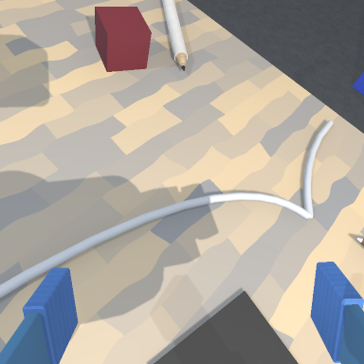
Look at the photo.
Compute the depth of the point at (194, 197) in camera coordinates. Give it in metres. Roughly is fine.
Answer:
It's 0.19 metres away.
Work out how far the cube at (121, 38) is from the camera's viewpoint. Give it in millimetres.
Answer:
Approximately 216 millimetres.
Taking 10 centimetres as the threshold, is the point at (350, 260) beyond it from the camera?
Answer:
yes
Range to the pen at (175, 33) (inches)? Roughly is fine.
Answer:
Maybe 10 inches.
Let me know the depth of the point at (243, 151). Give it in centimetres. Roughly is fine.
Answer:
It's 22 centimetres away.
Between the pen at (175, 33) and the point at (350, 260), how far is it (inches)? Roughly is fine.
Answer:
Approximately 8 inches.
